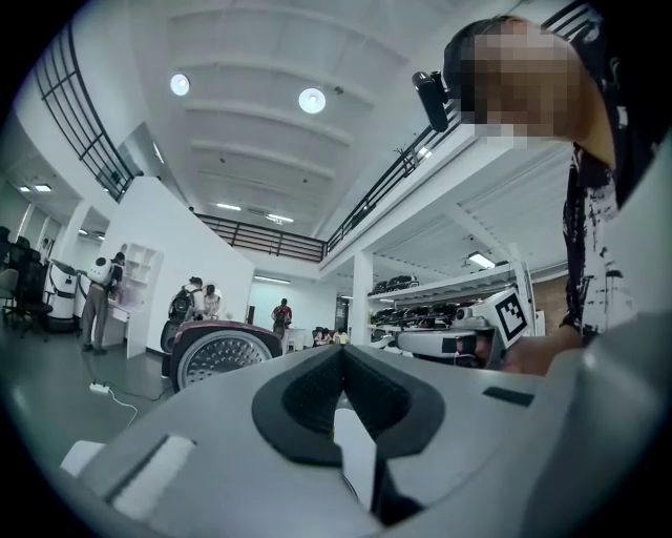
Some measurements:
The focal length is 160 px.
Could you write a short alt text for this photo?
A fisheye view over a pale surface with black gripper jaws in front, in a bright, high-ceilinged room where several people are standing.
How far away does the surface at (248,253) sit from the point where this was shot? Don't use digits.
fourteen feet
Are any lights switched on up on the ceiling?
Yes, several ceiling lights are glowing.
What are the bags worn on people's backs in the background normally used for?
Carrying belongings or equipment.
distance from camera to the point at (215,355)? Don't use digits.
one foot
